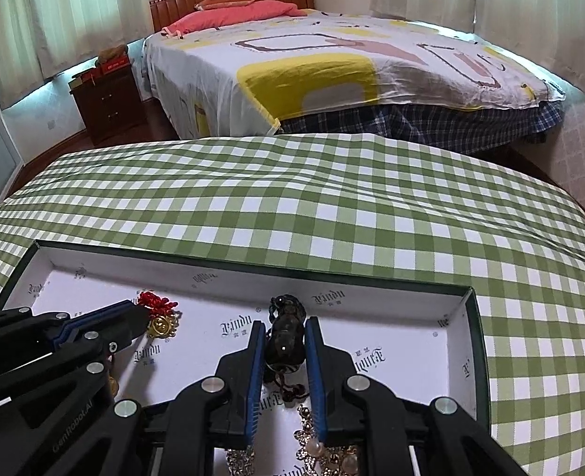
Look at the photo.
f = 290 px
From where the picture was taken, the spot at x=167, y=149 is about 323 mm away.
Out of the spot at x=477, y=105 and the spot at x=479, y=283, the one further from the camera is the spot at x=477, y=105.
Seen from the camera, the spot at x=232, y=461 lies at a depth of 104 mm.
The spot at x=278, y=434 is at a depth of 115 mm.
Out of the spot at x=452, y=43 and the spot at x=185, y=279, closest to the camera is the spot at x=185, y=279.
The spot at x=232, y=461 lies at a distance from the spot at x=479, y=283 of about 185 mm.
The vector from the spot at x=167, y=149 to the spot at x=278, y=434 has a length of 329 mm.
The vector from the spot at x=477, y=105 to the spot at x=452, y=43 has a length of 528 mm.
